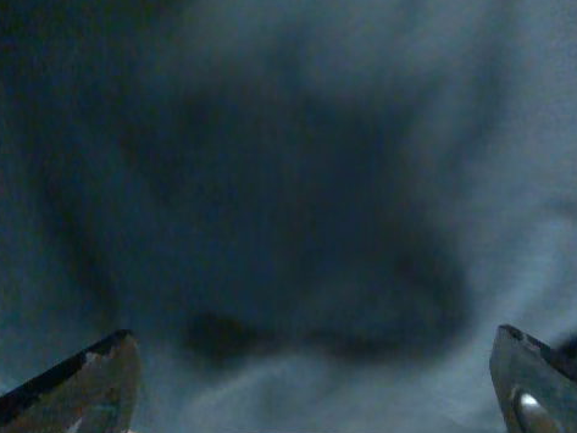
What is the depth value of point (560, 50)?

About 9.9 cm.

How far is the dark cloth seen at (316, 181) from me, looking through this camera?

About 11.4 cm.

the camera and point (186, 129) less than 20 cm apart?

Yes.

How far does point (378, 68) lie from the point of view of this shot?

About 10.5 cm.

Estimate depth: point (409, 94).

About 10.5 cm.

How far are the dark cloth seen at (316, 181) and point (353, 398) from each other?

About 7.4 cm.

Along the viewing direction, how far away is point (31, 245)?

About 12.8 cm.

